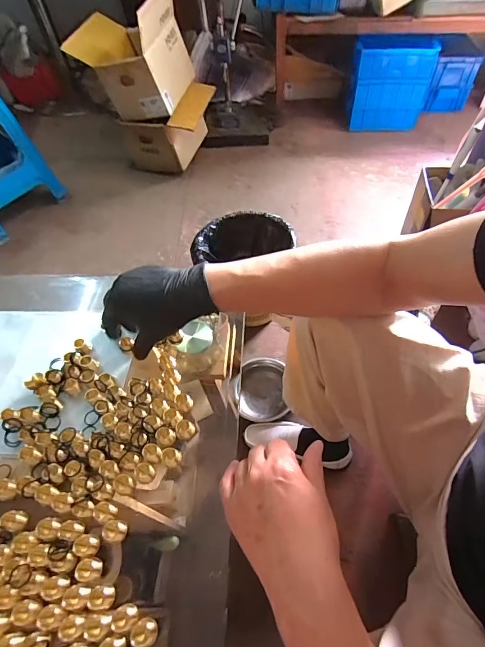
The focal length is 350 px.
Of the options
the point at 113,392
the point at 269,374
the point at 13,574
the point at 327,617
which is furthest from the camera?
the point at 269,374

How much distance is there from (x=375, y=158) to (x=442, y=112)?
0.603 m

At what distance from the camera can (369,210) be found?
1.463m

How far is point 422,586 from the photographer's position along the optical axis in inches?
16.03

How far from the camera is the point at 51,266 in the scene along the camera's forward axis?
1401 mm

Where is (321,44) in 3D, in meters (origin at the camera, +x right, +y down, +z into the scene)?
(0.391, -1.287, 1.793)

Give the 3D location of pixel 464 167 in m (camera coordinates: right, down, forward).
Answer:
(0.694, -0.472, 1.081)

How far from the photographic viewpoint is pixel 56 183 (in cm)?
155.7

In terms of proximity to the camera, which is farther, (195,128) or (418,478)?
(195,128)

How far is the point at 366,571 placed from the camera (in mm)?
662

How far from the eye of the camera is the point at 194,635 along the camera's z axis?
62.4 centimetres

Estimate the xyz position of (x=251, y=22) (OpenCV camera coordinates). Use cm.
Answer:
(6.9, -143.6, 190.4)

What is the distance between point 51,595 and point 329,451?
0.581 m

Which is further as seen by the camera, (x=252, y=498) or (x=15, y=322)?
(x=15, y=322)

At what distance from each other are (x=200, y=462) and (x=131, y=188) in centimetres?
132.9

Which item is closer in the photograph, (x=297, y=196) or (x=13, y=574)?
(x=13, y=574)

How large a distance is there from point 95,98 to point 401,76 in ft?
5.173

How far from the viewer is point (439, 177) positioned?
111.5 cm

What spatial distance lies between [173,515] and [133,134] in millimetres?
1466

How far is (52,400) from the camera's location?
0.429m

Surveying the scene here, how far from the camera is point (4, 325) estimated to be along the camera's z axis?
0.541m

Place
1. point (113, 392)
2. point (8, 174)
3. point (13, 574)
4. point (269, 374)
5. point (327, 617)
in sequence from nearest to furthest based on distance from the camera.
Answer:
point (327, 617), point (13, 574), point (113, 392), point (269, 374), point (8, 174)

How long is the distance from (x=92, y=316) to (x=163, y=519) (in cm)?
36.0
